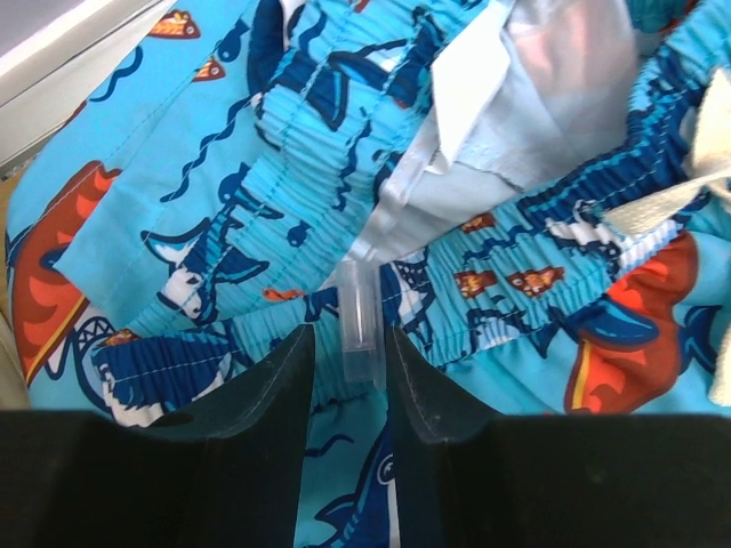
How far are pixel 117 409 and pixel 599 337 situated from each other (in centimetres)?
14.7

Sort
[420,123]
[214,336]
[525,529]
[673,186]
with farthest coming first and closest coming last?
1. [214,336]
2. [420,123]
3. [673,186]
4. [525,529]

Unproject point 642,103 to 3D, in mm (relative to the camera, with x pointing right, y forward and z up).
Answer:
(63, 102, 41)

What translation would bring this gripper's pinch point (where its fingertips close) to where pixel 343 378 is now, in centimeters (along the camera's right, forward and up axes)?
(-0.2, 0.5, -1.5)

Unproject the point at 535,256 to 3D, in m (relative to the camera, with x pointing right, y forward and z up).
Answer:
(0.047, 0.127, 0.007)

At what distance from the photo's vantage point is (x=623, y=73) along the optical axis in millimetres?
109

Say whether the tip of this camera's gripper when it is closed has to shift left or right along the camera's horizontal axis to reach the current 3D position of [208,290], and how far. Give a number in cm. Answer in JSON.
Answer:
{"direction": "left", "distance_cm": 5.2}

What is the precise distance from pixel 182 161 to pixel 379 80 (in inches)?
3.14

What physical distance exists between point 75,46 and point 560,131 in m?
0.19

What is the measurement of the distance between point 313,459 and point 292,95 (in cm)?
11.8

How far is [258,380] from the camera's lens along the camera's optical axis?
3.78 inches

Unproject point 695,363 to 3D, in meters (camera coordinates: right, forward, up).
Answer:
(0.094, 0.127, -0.024)

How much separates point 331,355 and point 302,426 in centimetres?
4.3

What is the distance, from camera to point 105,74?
0.591 feet

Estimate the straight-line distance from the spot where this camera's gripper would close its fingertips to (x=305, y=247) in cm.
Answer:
3.5

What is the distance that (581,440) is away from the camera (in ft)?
0.11

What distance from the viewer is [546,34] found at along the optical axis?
11.6 centimetres

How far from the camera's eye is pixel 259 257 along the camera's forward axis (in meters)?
0.16

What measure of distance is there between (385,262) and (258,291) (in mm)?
47

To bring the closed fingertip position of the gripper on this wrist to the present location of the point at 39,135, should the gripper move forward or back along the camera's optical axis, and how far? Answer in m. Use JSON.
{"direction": "forward", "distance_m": 0.036}

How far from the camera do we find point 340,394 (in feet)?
0.51

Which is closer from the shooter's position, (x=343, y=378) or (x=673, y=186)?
(x=673, y=186)

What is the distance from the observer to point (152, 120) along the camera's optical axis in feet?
0.53

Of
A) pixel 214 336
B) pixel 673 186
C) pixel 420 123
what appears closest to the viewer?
pixel 673 186

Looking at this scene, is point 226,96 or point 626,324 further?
point 226,96

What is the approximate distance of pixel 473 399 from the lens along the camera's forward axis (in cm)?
8.7

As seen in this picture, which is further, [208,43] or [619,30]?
[208,43]
